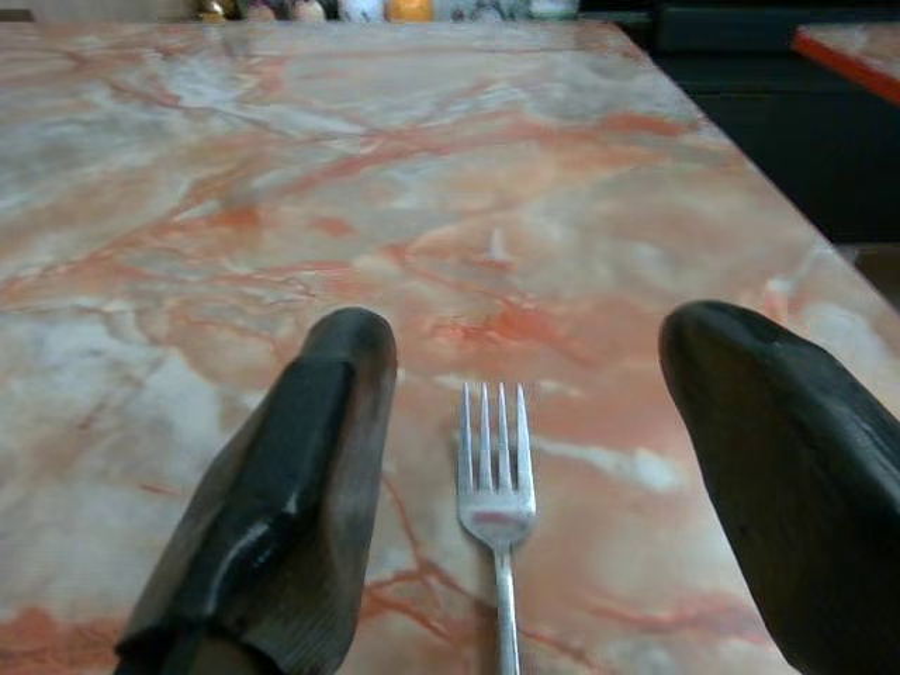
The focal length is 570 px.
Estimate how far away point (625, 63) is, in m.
0.52
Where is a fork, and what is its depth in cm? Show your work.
Position in the image: (495, 492)
Opposite edges: (467, 529), (529, 529)
Size in the image = 529 − 467 = 62 px
Physical size ≈ 1.7 cm
Distance = focal length × physical size / size in the image = 570 × 1.7 / 62 = 15.6 cm
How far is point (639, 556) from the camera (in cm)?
15.1
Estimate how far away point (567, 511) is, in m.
0.16
